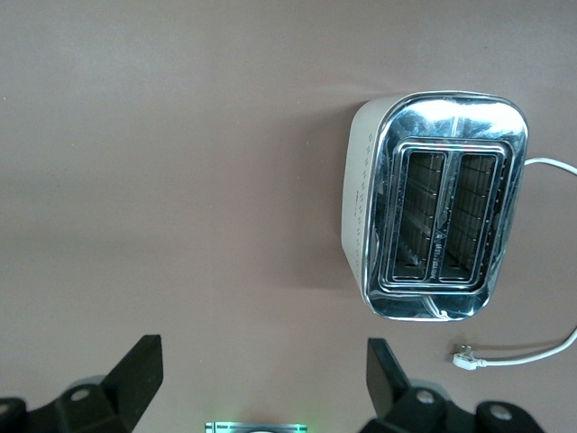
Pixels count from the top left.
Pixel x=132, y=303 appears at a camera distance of 0.583 m.
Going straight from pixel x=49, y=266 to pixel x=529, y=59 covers 0.788 m.
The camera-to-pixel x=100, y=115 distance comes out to 0.494 m.
